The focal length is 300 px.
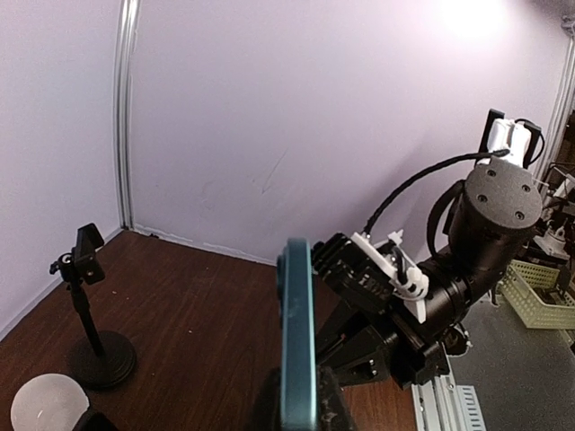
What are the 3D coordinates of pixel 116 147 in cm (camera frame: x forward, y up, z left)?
(66.4, 19.6, 45.6)

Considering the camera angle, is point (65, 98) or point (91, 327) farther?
point (65, 98)

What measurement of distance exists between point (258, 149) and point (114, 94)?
0.396 metres

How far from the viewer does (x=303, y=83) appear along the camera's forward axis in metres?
0.582

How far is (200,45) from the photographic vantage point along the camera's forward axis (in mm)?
569

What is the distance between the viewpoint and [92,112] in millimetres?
551

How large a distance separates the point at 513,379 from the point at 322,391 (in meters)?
0.614

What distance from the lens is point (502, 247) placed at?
16.2 cm

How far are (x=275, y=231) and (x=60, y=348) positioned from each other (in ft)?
1.756

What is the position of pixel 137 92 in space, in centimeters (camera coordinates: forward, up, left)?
(62.9, 32.5, 38.7)

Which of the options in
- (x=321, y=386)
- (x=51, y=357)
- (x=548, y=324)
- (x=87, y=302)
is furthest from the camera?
(x=548, y=324)

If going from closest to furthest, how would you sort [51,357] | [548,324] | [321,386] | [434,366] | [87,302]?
[321,386], [434,366], [87,302], [51,357], [548,324]

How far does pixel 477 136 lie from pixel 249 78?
51.4cm

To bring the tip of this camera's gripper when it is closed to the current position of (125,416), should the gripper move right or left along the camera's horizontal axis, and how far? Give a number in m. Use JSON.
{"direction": "left", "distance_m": 0.232}

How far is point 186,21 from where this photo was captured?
54.6 cm

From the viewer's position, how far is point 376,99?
1.879 feet

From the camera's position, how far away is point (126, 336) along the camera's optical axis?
433mm

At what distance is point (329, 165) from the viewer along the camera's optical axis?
2.128 ft

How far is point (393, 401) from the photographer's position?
40.3 centimetres

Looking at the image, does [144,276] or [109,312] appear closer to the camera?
[109,312]

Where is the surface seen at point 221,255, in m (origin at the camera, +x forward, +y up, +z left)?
(0.697, -0.073, 0.174)

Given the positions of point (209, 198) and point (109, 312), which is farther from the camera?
point (209, 198)

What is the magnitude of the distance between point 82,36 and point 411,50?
0.690 metres

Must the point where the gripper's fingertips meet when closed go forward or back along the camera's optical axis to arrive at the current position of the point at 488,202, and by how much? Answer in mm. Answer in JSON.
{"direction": "forward", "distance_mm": 69}

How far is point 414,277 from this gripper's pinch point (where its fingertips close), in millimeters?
96

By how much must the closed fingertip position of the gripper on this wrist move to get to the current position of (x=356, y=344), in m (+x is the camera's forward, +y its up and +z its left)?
(0.102, -0.030, -0.041)

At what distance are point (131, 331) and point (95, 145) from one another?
43.9 centimetres
